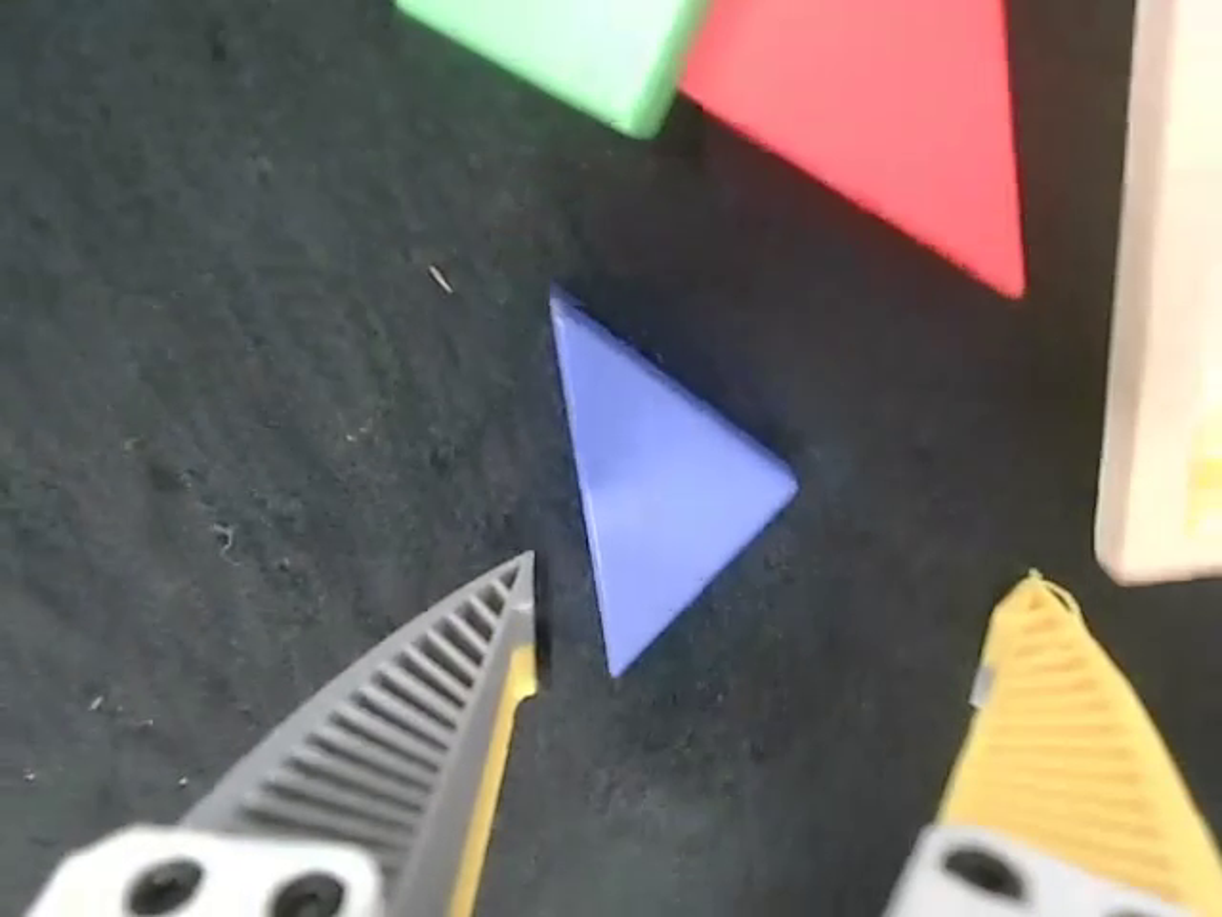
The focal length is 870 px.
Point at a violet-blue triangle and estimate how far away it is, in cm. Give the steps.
Pixel: (659, 480)
Edge pixels: (579, 484), (771, 452)
Apparent size = sqrt((771 - 579)**2 + (484 - 452)**2) = 195 px
Real size ~ 3.0 cm
Depth = focal length * real size / apparent size = 870 * 3.0 / 195 = 13.4 cm
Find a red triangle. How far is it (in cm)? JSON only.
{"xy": [879, 106], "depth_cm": 11.4}
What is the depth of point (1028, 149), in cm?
12.3
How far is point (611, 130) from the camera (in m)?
0.122
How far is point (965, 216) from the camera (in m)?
0.120
